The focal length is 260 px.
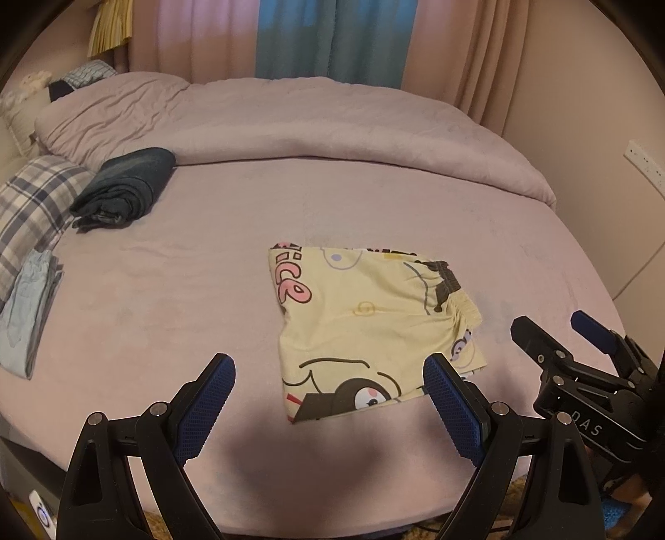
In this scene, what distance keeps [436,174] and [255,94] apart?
2.380 feet

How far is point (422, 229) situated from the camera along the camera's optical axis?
423mm

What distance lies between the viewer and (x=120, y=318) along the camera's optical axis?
0.25 metres

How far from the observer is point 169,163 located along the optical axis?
448 mm

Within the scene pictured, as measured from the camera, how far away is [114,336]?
0.24 metres

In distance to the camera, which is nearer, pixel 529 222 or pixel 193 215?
pixel 193 215

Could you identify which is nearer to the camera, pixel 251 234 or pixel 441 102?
pixel 251 234

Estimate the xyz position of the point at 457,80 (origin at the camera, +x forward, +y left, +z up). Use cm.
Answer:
(91.7, -67.0, 108.8)

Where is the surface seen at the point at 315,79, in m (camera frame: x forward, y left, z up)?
(0.856, 0.072, 0.897)

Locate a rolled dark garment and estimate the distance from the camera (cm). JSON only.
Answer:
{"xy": [125, 187], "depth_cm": 33.0}

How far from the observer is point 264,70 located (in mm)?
890

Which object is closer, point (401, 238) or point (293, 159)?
point (401, 238)

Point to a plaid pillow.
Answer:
(33, 208)

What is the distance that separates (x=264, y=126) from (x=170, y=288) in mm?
432

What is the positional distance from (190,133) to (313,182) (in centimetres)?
34.8

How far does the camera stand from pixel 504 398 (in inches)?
9.43

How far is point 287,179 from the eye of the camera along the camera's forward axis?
0.48 m

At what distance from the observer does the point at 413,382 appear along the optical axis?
0.24 meters

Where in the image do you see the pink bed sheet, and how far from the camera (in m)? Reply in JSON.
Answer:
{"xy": [175, 299], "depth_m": 0.285}

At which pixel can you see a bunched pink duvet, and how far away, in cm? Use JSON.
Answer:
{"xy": [312, 125], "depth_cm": 51.6}

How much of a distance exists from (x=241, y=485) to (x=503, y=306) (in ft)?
1.33
